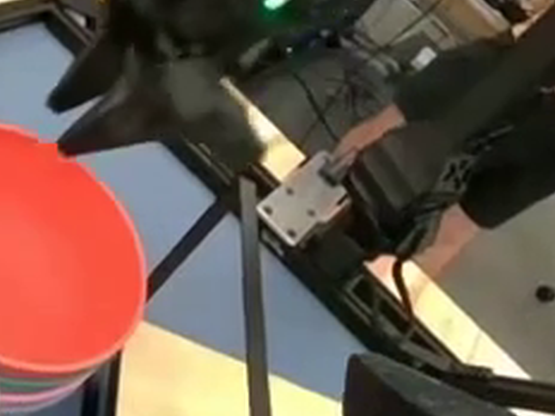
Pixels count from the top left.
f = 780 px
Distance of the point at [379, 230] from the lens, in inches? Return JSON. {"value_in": 27.5}
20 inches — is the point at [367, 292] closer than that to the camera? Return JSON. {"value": false}
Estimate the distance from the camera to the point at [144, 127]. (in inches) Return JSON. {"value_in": 15.4}
